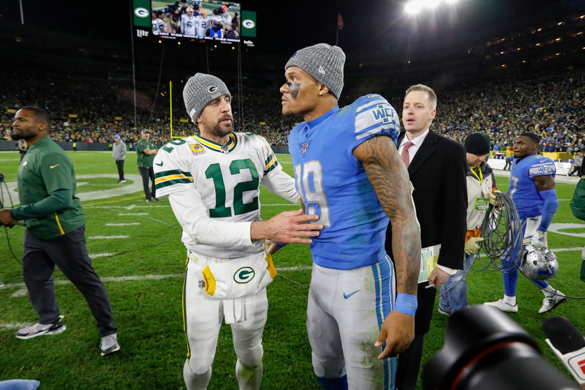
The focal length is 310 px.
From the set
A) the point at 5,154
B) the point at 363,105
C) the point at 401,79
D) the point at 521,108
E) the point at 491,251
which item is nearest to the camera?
the point at 363,105

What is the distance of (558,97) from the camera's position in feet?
105

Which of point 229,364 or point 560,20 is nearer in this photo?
point 229,364

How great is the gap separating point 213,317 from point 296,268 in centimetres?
303

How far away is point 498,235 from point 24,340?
5534 millimetres

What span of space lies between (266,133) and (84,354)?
156 ft

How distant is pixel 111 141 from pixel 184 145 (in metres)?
44.7

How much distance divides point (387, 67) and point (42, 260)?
56397 mm

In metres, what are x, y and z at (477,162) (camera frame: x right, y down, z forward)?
(2.02, -0.36, 3.42)

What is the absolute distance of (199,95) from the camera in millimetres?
2252

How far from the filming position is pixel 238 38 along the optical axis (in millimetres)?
41938

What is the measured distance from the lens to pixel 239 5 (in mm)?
40031

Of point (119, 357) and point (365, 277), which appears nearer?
point (365, 277)

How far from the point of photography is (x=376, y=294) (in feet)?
5.63

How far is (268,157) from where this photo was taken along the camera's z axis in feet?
8.21

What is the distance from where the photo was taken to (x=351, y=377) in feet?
5.60

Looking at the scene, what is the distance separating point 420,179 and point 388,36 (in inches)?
2220

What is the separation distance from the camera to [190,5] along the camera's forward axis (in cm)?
3953

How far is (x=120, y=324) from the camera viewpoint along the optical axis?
3537 mm

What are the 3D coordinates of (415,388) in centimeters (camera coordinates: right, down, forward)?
(105, 166, 269)

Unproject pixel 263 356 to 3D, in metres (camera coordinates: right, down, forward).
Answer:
(-0.27, 1.56, 3.02)

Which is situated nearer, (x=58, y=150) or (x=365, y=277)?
(x=365, y=277)

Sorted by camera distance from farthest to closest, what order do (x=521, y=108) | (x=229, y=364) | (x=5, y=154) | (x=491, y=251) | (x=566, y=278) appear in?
(x=521, y=108), (x=5, y=154), (x=566, y=278), (x=491, y=251), (x=229, y=364)
